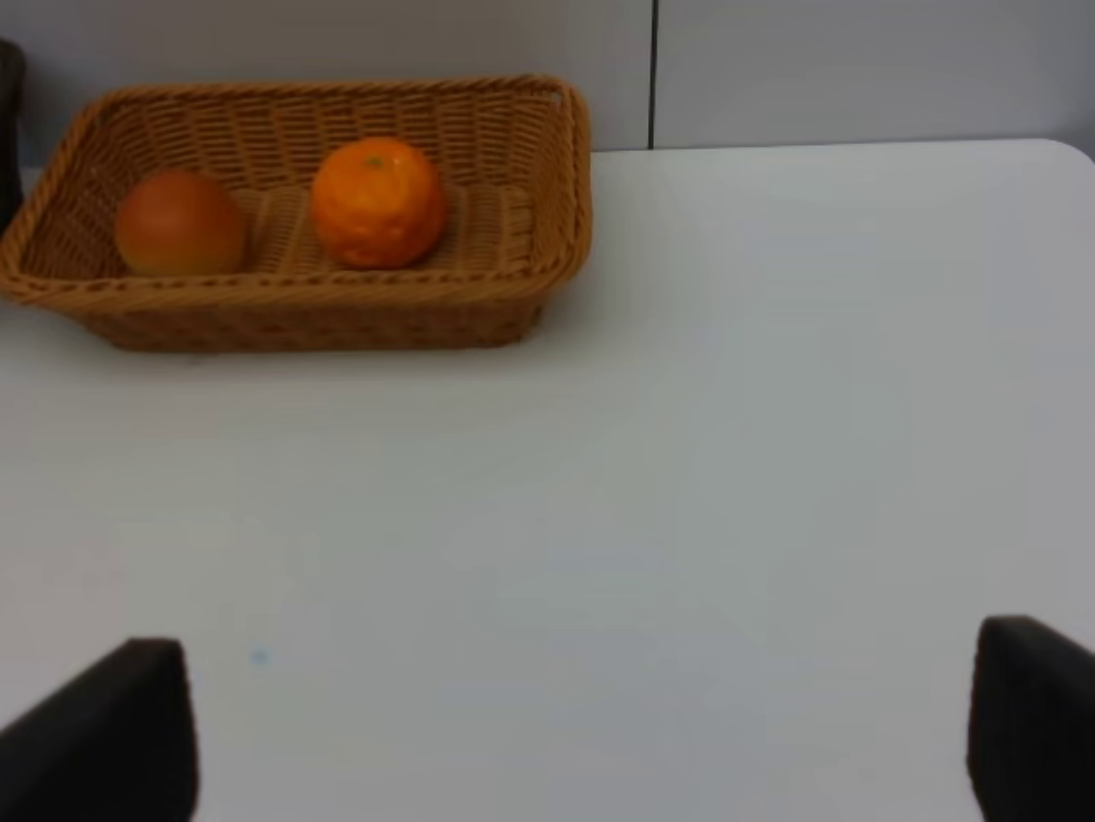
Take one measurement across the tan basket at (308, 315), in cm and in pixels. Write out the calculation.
Physical size ≈ 28.9 cm
Edges: (14, 224), (590, 209)
Apparent size = √((590 − 14)² + (224 − 209)²) = 576 px
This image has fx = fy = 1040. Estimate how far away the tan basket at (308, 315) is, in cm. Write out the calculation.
Distance from the camera = focal length × physical size / apparent size = 1040 × 28.9 / 576 = 52.2 cm
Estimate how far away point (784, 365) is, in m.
0.534
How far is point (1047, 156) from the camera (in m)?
0.650
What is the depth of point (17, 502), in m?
0.489
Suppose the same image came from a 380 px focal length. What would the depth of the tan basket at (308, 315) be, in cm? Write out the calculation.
Distance from the camera = focal length × physical size / apparent size = 380 × 28.9 / 576 = 19.1 cm
